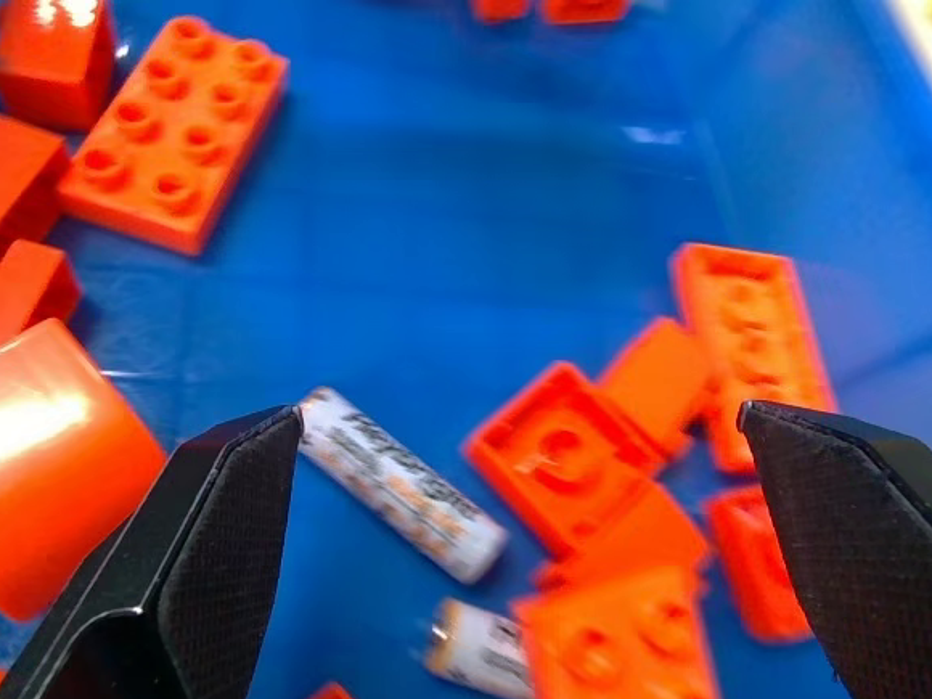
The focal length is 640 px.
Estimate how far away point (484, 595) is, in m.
0.134
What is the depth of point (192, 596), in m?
0.062
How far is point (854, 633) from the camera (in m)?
0.075
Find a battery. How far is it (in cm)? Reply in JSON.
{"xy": [452, 531], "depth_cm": 12.5}
